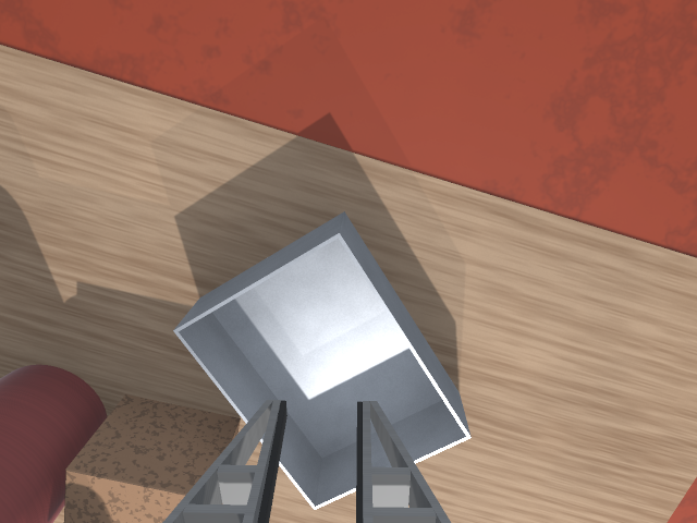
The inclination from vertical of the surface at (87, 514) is 90°.
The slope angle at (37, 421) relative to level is 88°.
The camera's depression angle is 71°.
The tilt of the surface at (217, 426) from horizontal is 90°.
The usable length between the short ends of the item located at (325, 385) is 10.9 cm.
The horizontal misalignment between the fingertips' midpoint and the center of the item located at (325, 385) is 5.5 cm.
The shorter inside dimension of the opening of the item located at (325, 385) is 8.2 cm.
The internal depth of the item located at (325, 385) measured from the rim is 3.5 cm.
